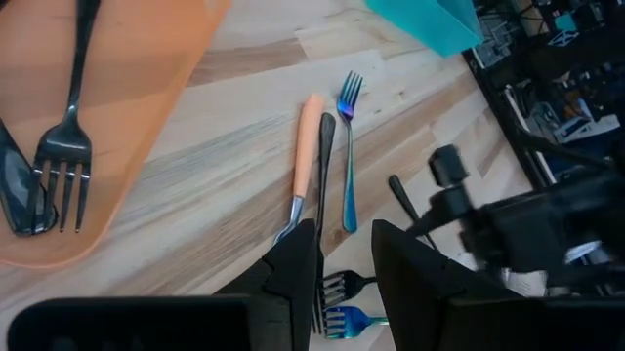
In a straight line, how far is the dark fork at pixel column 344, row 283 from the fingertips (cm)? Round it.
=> 18
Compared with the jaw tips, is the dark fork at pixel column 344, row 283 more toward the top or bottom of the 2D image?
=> bottom
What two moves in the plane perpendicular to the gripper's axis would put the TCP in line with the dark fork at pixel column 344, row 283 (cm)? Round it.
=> 1 right; 13 down
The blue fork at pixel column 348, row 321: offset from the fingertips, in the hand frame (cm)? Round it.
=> 2 right; 15 down; 11 forward
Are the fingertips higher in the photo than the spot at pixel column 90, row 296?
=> yes
